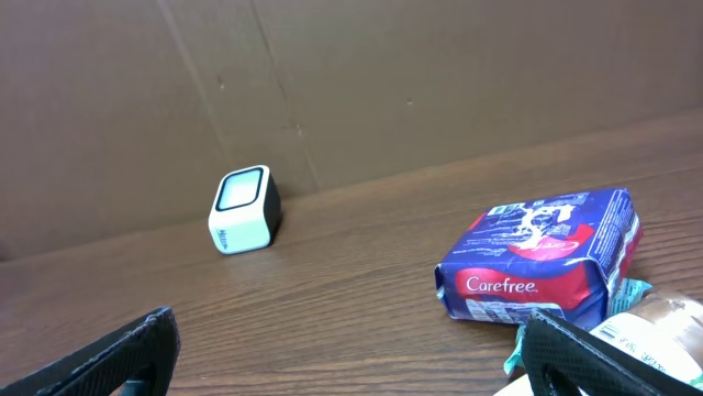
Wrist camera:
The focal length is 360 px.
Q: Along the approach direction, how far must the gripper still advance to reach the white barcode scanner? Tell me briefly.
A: Something like 388 millimeters.
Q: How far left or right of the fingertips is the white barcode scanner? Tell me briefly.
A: Roughly 152 millimeters left.
